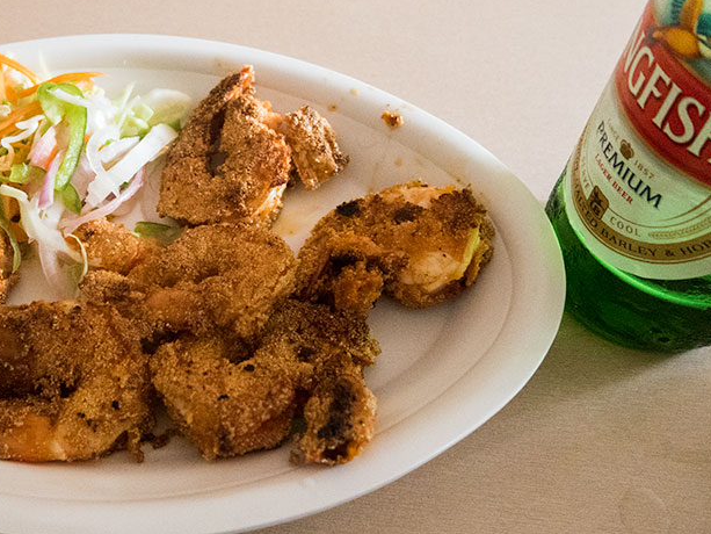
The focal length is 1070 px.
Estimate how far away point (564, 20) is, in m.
0.492
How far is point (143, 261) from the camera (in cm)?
38.1
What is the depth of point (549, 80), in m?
0.462
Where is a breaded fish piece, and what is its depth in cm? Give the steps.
Position in the image: (273, 387)
Opposite edges: (159, 391), (363, 382)
Size in pixels = sqrt((363 - 159)**2 + (391 - 382)**2) = 204 px
Real size ~ 6.2 cm
Distance = focal length * real size / size in pixels = 1070 * 6.2 / 204 = 32.5 cm
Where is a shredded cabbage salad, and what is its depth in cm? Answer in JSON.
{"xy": [44, 152], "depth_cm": 40.9}
